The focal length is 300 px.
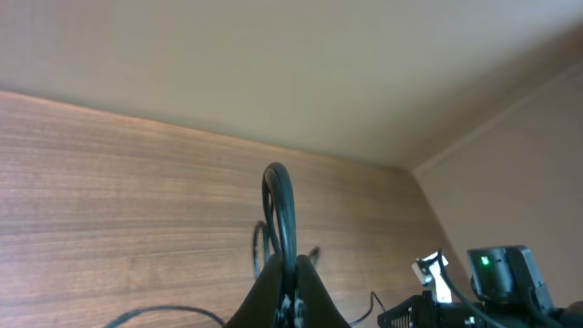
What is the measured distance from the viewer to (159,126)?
600 millimetres

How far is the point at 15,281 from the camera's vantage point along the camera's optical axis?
0.35 meters

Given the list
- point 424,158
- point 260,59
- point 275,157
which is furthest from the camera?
point 424,158

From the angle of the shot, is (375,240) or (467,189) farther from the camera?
(467,189)

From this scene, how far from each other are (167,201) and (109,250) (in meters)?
0.12

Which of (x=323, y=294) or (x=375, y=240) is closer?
(x=323, y=294)

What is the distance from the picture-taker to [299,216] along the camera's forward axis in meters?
0.67

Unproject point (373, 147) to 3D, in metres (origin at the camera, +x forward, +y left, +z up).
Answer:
(0.924, -0.255, 0.055)

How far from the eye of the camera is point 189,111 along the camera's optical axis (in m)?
0.62

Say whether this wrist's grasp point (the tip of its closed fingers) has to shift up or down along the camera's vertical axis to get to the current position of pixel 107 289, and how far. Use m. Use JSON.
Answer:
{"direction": "down", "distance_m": 0.135}

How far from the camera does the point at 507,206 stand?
0.87 meters

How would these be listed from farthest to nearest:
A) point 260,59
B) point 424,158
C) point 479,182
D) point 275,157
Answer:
point 424,158 → point 479,182 → point 275,157 → point 260,59

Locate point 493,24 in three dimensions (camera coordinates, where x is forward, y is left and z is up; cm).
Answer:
(61.8, -42.6, 29.8)

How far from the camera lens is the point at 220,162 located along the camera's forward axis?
0.63m

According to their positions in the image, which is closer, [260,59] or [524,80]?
[260,59]

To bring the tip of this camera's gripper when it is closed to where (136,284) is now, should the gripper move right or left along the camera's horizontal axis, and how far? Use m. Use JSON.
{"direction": "left", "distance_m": 0.222}

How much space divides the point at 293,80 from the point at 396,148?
19.57 inches

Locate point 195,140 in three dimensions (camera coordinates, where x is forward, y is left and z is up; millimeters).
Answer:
(630, 206, 51)

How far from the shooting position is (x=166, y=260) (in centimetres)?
46.1

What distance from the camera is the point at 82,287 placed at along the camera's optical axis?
1.257 feet

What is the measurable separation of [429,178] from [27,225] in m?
1.09

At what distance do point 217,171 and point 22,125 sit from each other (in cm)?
31.9

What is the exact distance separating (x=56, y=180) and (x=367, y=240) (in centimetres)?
64.9

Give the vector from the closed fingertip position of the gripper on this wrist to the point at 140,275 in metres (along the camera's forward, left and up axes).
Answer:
(0.333, 0.220, -0.128)

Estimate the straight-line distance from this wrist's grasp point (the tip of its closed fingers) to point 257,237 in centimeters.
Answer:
49.8

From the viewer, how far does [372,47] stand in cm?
59.5

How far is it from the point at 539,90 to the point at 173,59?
38.49 inches
